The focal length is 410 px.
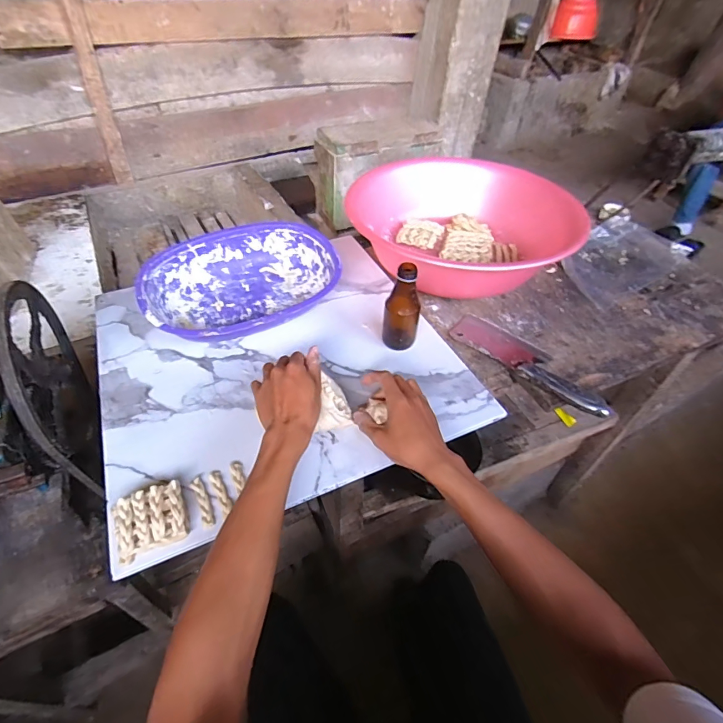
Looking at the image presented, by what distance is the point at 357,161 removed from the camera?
1081 millimetres

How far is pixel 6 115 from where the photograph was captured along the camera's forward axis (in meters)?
1.232

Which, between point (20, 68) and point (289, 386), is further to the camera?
point (20, 68)

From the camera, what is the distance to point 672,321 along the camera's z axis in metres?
0.738

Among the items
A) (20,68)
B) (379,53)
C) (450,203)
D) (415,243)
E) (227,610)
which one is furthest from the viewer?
(379,53)

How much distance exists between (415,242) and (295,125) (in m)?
1.259

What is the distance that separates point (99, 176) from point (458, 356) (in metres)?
1.491

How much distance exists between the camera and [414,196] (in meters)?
0.907

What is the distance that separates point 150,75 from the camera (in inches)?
53.73

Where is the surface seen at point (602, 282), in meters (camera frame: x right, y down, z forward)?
(0.456, -0.151, 0.806)

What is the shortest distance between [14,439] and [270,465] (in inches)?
13.93

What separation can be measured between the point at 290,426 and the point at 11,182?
154.7 centimetres

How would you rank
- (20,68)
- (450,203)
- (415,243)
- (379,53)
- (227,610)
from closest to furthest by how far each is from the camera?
(227,610)
(415,243)
(450,203)
(20,68)
(379,53)

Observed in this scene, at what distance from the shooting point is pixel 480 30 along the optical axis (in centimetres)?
166.8

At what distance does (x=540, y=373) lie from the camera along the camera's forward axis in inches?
23.89

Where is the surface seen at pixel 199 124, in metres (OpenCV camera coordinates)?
(-0.627, -0.909, 1.536)

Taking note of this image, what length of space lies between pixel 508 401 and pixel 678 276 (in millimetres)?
421

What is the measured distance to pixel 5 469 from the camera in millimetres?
466

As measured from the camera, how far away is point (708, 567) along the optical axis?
1.402 meters

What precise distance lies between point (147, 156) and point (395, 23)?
118.0 cm

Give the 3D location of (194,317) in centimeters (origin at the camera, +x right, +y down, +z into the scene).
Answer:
(-27.1, -7.1, 64.8)

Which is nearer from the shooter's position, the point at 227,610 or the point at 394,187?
the point at 227,610

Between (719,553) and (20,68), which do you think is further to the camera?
(719,553)
